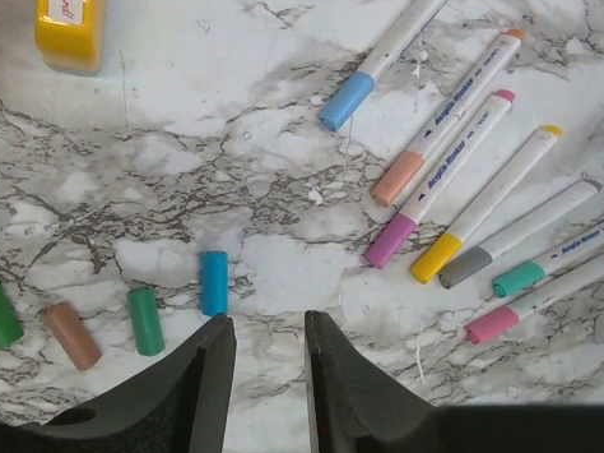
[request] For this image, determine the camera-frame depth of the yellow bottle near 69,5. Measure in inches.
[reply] 6.4 inches
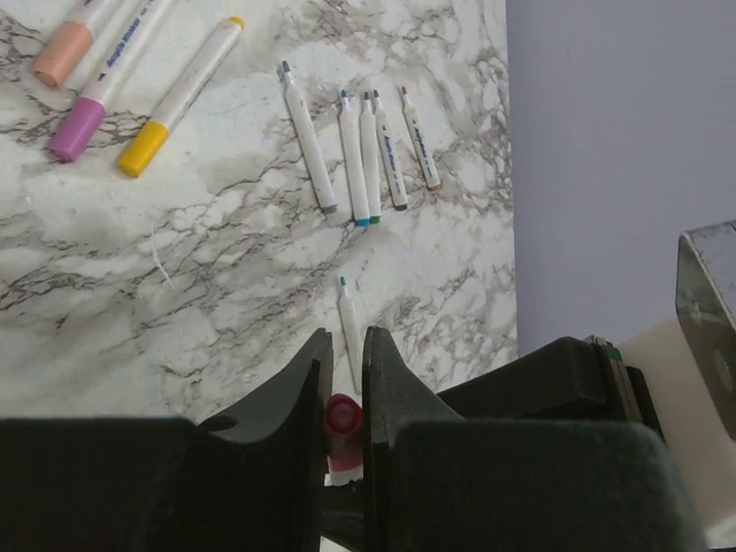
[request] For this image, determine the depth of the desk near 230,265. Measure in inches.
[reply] 11.5 inches
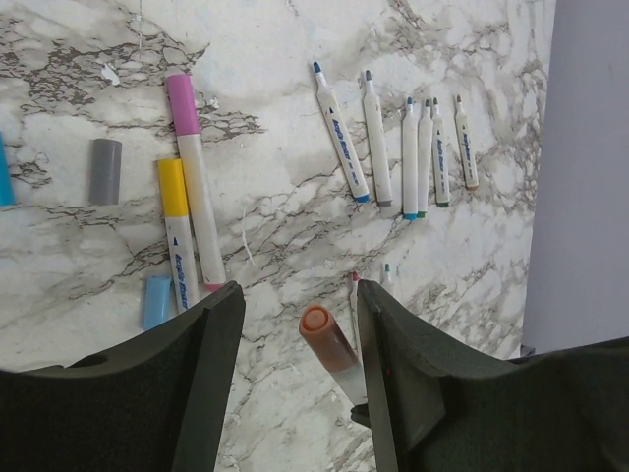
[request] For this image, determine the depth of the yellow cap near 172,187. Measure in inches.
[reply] 8.0 inches
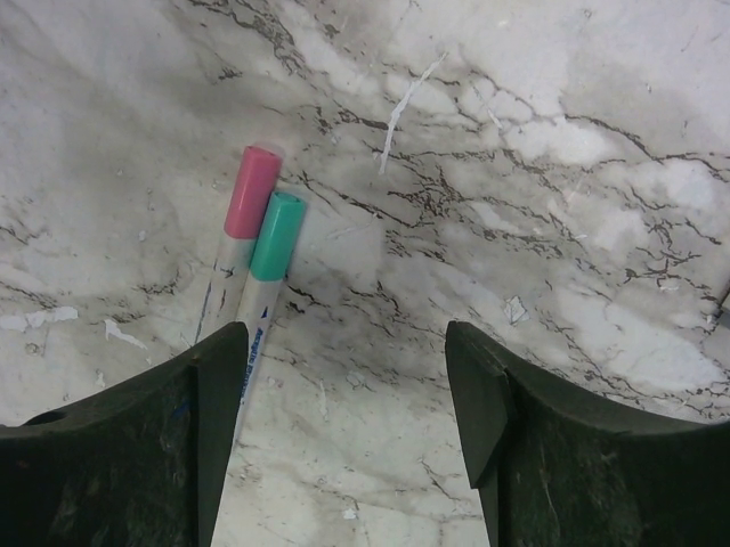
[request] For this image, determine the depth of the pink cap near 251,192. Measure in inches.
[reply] 5.9 inches
